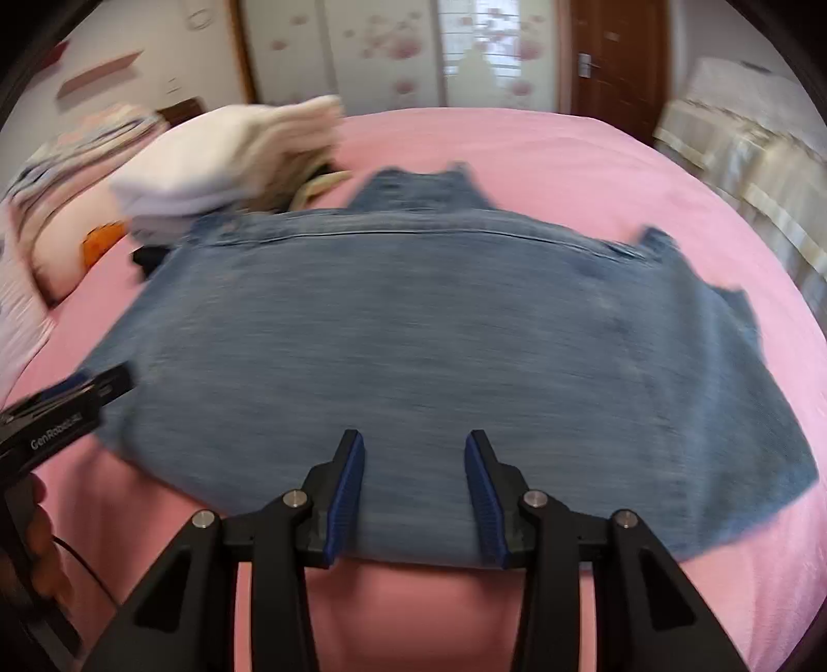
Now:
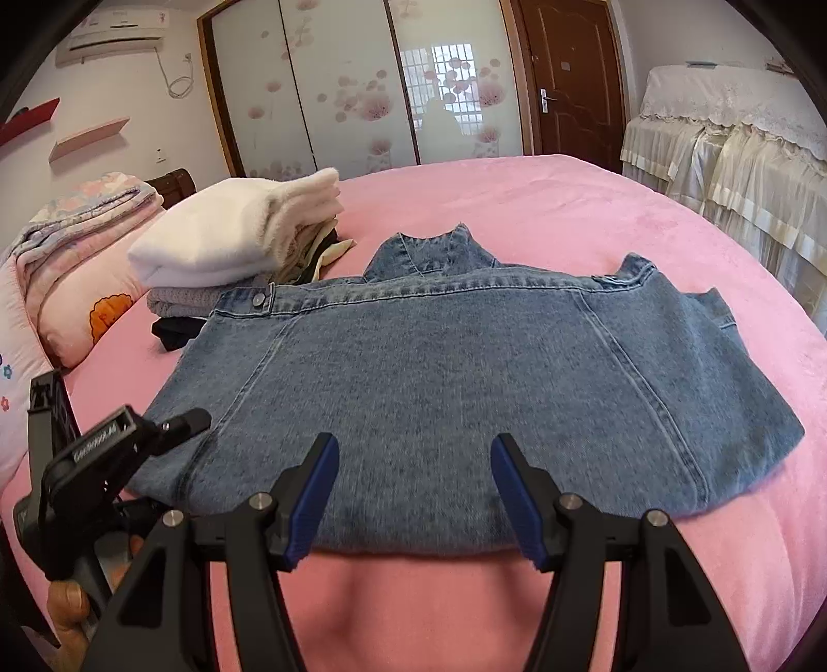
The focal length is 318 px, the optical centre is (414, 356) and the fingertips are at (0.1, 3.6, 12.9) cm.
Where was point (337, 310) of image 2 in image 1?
[305, 242]
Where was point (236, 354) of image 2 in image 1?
[195, 285]
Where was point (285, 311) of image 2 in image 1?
[253, 240]
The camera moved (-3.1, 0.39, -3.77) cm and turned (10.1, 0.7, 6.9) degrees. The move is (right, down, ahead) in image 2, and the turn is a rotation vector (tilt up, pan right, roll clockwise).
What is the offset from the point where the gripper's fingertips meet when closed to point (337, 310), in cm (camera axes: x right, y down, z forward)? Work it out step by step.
In image 1: (305, 242)
Lens distortion: too large to triangulate
Estimated depth ≈ 28.9 cm
Right of the camera ≈ -7.2 cm
Down from the camera ≈ -4.3 cm
Offset = (right, down, depth) - fingertips = (-7.2, -4.3, 28.9) - (0.1, 3.6, 12.9) = (-7.3, -7.9, 16.0) cm
Between the fingers? no
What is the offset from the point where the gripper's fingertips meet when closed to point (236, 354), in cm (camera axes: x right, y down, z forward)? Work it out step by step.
In image 1: (195, 285)
Lens distortion: too large to triangulate
Estimated depth ≈ 27.9 cm
Right of the camera ≈ -17.5 cm
Down from the camera ≈ -0.2 cm
Offset = (right, down, depth) - fingertips = (-17.5, -0.2, 27.9) - (0.1, 3.6, 12.9) = (-17.6, -3.8, 15.0) cm
Between the fingers? no
